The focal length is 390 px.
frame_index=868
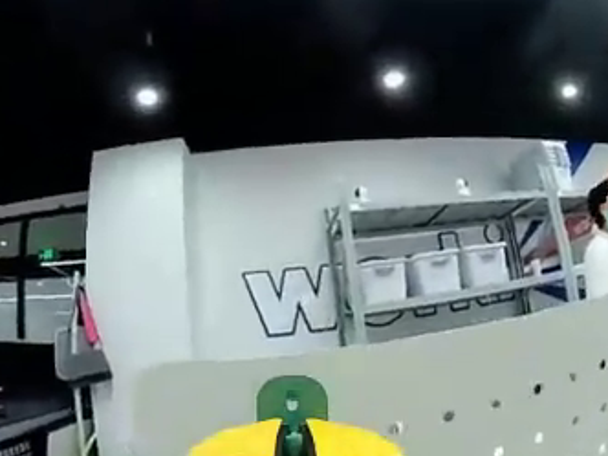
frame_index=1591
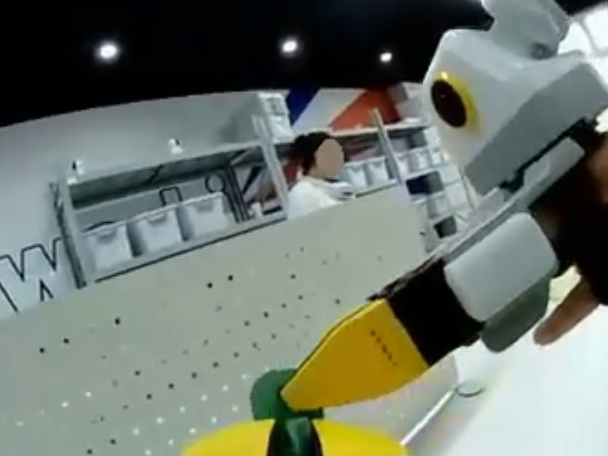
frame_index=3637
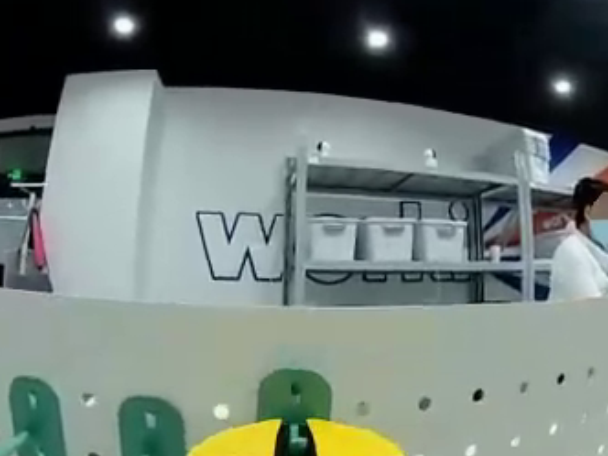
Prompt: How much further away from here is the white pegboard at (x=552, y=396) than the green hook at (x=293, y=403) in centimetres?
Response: 2

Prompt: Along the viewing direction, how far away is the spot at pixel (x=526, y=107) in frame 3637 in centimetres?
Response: 308

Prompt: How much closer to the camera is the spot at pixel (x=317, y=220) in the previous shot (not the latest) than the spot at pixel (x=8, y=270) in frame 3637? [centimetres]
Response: 138

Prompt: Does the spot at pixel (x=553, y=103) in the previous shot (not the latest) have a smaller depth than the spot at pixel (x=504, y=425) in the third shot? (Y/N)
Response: Y

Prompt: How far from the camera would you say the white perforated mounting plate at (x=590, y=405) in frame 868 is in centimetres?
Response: 15

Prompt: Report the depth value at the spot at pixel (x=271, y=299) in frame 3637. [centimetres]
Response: 253

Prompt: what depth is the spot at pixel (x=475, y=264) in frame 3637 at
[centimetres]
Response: 214

